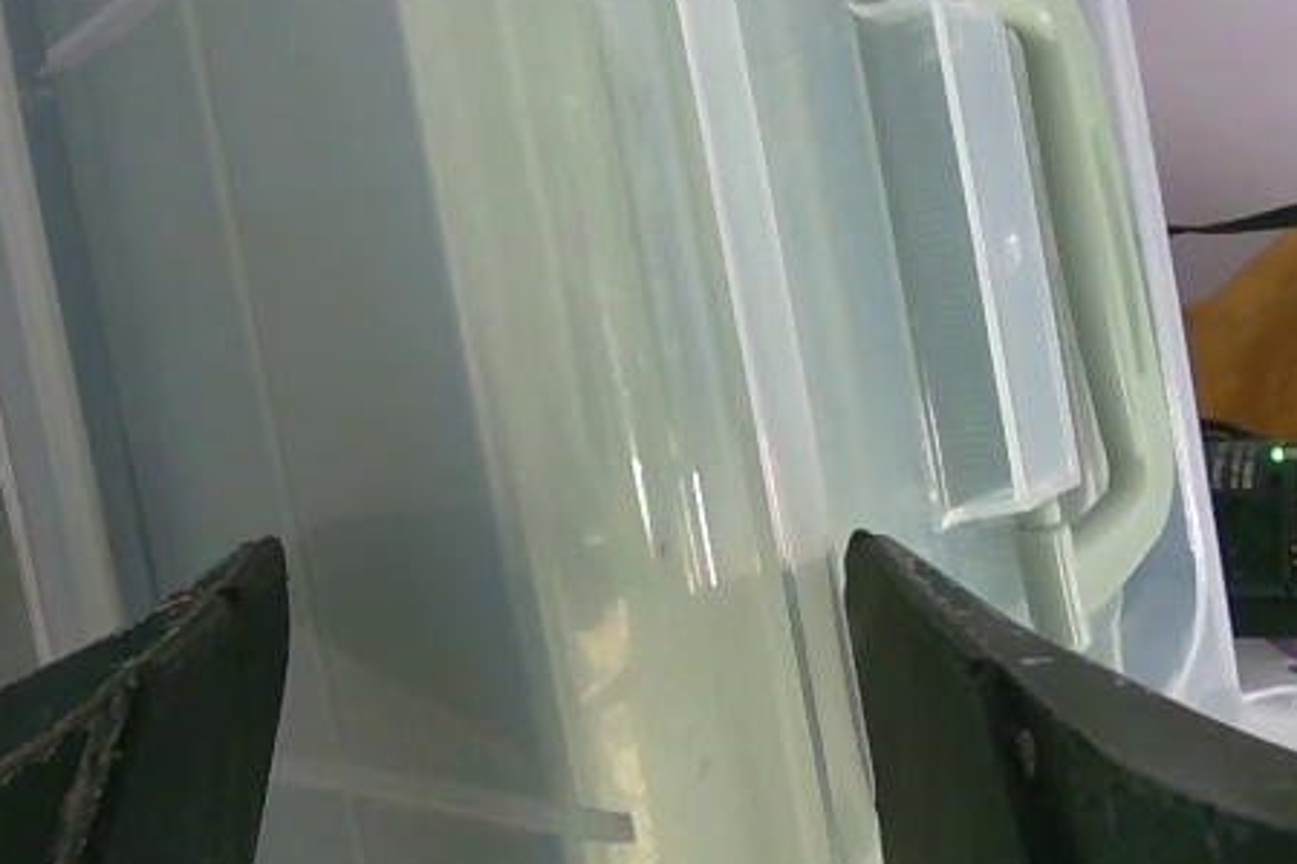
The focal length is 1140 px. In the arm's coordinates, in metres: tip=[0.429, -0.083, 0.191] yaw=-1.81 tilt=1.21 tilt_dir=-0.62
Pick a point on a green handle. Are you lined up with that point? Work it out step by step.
Green handle: at (1078, 218)
Spot straight below the gripper: (574, 571)
Error right in the picture ≈ 0.097 m
Error up in the picture ≈ 0.066 m
Picture right, in the arm's axes = (cos(yaw), sin(yaw)) = (cos(-1.81), sin(-1.81)) = (-0.237, -0.972)
Picture up, in the arm's axes = (-sin(yaw), cos(yaw)) = (0.972, -0.237)
Move = error right × picture right + error up × picture up = 0.097 × (-0.237, -0.972) + 0.066 × (0.972, -0.237) = (0.041, -0.110) m
Goal = tip + move = (0.429, -0.083) + (0.041, -0.110) = (0.470, -0.193) m
Distance to move = √(0.041² + (-0.110)²) = 0.117 m
Lined up (within 0.02 m)? 0.117 ≥ 0.02, so no
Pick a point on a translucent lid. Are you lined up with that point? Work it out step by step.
Translucent lid: at (515, 304)
Spot straight below the gripper: (574, 571)
Error right in the picture ≈ -0.023 m
Error up in the picture ≈ 0.028 m
Picture right, in the arm's axes = (cos(yaw), sin(yaw)) = (cos(-1.81), sin(-1.81)) = (-0.237, -0.972)
Picture up, in the arm's axes = (-sin(yaw), cos(yaw)) = (0.972, -0.237)
Move = error right × picture right + error up × picture up = -0.023 × (-0.237, -0.972) + 0.028 × (0.972, -0.237) = (0.033, 0.016) m
Goal = tip + move = (0.429, -0.083) + (0.033, 0.016) = (0.462, -0.067) m
Distance to move = √(0.033² + 0.016²) = 0.037 m
Lined up (within 0.02 m)? 0.037 ≥ 0.02, so no
